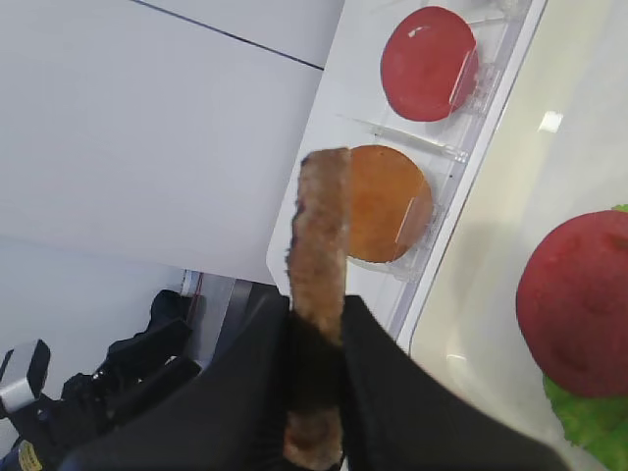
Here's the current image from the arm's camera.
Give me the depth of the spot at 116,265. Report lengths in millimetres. Approximately 1466 mm.
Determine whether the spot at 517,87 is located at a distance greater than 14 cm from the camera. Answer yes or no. Yes.
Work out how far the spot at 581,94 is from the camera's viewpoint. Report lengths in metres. Approximately 0.282 m.
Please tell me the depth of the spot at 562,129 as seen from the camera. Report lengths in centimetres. Approximately 28.9 cm.
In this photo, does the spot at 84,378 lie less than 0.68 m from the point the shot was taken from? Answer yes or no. Yes.
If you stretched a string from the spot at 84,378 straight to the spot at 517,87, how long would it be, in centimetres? Approximately 41.8 cm.
